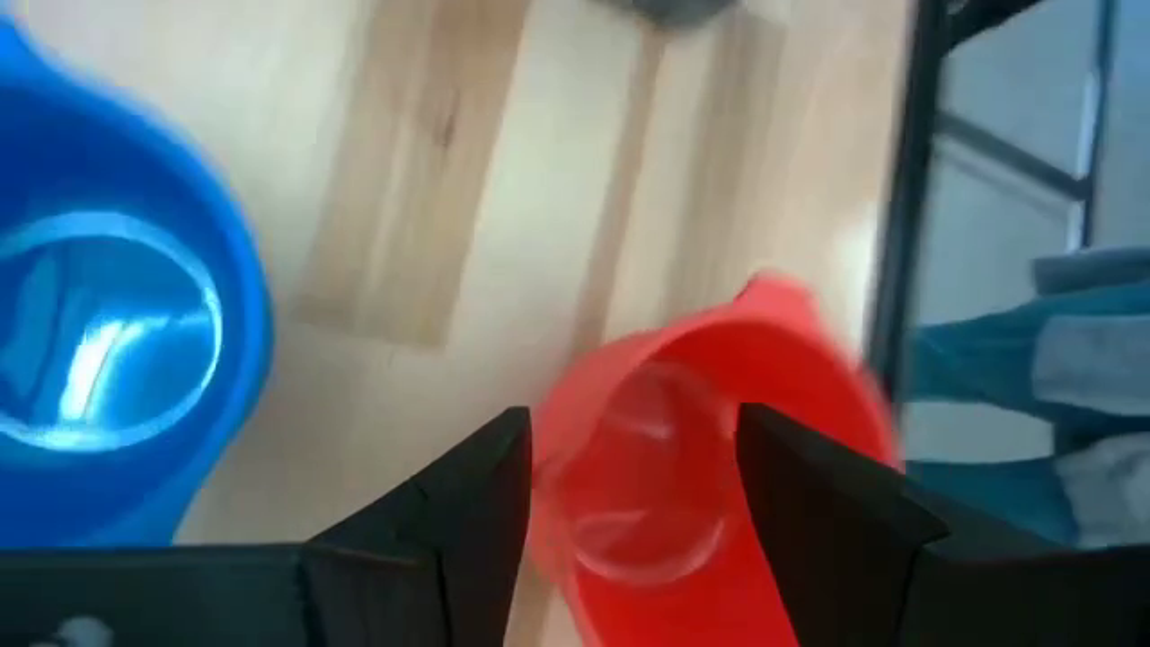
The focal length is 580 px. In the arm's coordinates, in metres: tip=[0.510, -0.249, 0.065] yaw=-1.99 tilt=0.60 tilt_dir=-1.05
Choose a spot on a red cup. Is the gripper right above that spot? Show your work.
Red cup: pixel (640, 538)
Where the gripper would land: (541, 422)
Offset right in the image: about 0.028 m
Offset up in the image: about -0.033 m
Image right, in the arm's axes = (cos(yaw), sin(yaw)) = (cos(-1.99), sin(-1.99)) = (-0.407, -0.913)
Image up, in the arm's axes = (-sin(yaw), cos(yaw)) = (0.913, -0.407)
Move = offset right * image right + offset up * image up = 0.028 * (-0.407, -0.913) + (-0.033) * (0.913, -0.407) = (-0.042, -0.012) m
Goal = tip + move = (0.510, -0.249) + (-0.042, -0.012) = (0.468, -0.261) m
Length of the move = sqrt((-0.042)^2 + (-0.012)^2) = 0.044 m
Lined up (within 0.02 m)? 0.044 >= 0.02, so no
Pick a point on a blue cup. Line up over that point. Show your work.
Blue cup: pixel (133, 286)
Where the gripper would land: (541, 422)
Offset right in the image: about -0.097 m
Offset up in the image: about 0.031 m
Image right, in the arm's axes = (cos(yaw), sin(yaw)) = (cos(-1.99), sin(-1.99)) = (-0.407, -0.913)
Image up, in the arm's axes = (-sin(yaw), cos(yaw)) = (0.913, -0.407)
Move = offset right * image right + offset up * image up = -0.097 * (-0.407, -0.913) + 0.031 * (0.913, -0.407) = (0.068, 0.076) m
Goal = tip + move = (0.510, -0.249) + (0.068, 0.076) = (0.578, -0.173) m
Length of the move = sqrt(0.068^2 + 0.076^2) = 0.102 m
Lined up before the move (within 0.02 m)? 0.102 >= 0.02, so no
